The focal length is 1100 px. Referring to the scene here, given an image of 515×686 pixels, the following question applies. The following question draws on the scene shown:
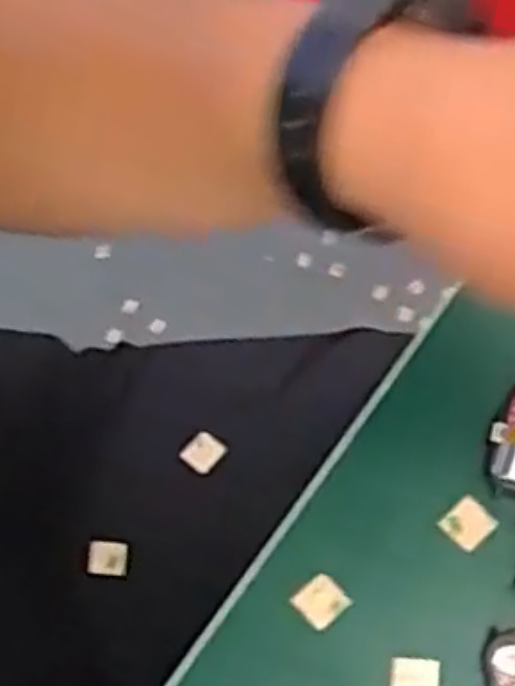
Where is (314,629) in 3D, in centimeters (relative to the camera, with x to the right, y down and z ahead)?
(2.0, 10.3, 38.5)

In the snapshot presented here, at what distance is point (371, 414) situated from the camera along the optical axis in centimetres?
40.7

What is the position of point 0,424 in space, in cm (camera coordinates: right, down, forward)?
(-11.7, 3.9, 51.5)

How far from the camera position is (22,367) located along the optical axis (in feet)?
1.819

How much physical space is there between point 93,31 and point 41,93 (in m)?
0.026

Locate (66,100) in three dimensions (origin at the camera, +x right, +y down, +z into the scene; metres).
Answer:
(-0.058, -0.074, 0.356)

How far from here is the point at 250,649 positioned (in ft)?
1.263

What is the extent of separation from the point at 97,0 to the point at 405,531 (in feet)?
0.673

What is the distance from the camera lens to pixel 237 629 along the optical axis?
38.7cm

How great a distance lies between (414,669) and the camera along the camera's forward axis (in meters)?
0.375

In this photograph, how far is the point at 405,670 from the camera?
376mm

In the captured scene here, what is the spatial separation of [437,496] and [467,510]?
1.2 centimetres

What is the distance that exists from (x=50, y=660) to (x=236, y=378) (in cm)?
16.2

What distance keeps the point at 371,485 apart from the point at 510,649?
7.8cm

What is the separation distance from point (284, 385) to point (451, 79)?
27.7 cm

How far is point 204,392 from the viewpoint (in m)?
0.546

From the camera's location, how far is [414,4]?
1.012ft

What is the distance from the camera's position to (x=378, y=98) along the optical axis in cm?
28.7
